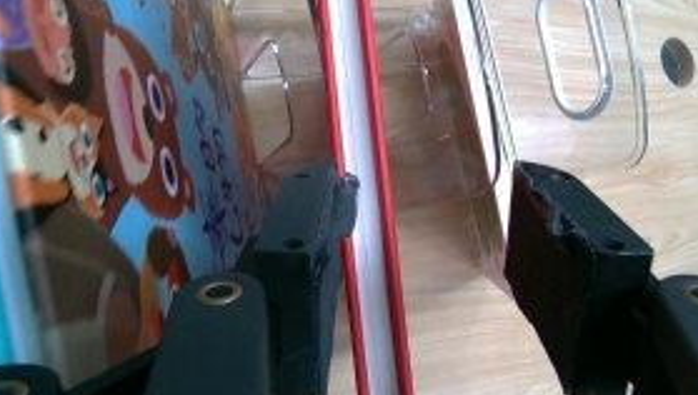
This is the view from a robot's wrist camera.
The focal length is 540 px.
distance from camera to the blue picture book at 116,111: 107 mm
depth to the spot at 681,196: 494 mm
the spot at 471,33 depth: 262 mm
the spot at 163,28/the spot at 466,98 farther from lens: the spot at 466,98
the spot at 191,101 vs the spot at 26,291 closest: the spot at 26,291
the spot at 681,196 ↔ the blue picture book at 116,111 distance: 527 mm
